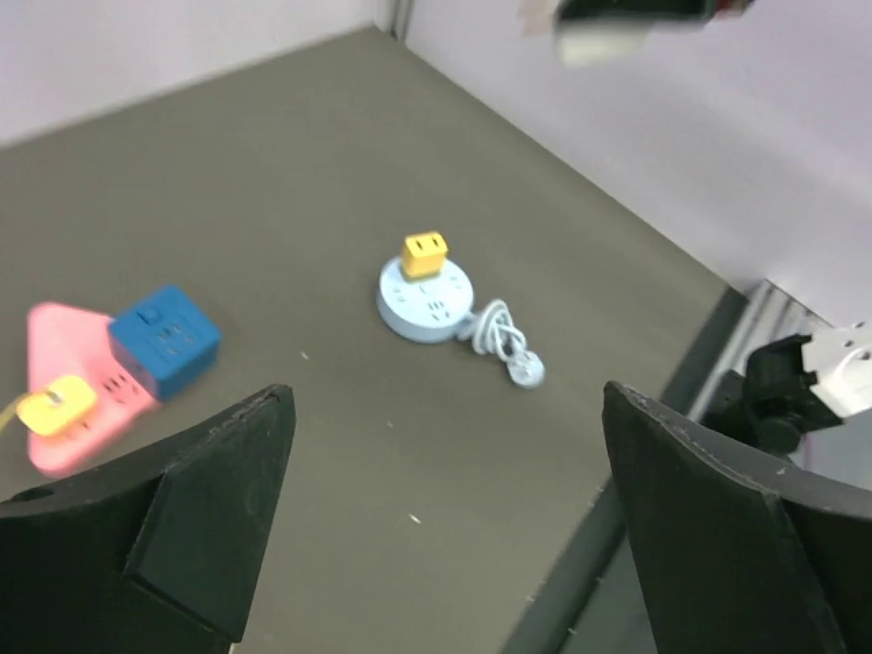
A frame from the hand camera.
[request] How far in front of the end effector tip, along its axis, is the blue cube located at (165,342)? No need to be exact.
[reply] roughly 16 centimetres
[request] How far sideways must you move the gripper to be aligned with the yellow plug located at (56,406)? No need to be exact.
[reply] 27 centimetres left
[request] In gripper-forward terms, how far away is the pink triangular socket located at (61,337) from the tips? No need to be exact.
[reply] roughly 18 centimetres
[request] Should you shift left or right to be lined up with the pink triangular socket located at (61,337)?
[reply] left
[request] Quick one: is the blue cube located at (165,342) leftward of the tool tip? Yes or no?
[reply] yes
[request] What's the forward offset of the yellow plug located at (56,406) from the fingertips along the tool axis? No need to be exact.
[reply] roughly 11 centimetres
